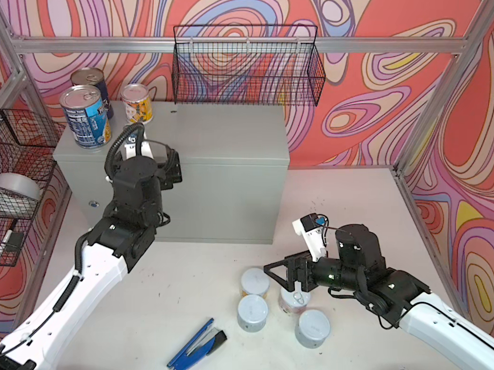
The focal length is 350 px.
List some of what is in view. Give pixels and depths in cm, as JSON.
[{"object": "white tape roll", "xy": [13, 191], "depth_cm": 72.9}]
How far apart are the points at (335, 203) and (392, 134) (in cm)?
32.4
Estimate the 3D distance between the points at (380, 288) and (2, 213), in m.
0.773
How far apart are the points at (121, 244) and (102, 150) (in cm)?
35.4
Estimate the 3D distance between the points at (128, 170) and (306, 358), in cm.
62.3
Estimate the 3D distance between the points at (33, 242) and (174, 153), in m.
0.621
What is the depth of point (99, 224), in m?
0.543
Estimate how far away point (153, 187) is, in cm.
54.7
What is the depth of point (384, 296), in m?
0.558
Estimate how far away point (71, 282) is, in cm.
46.8
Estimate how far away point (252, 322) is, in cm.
82.6
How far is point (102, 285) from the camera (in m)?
0.492
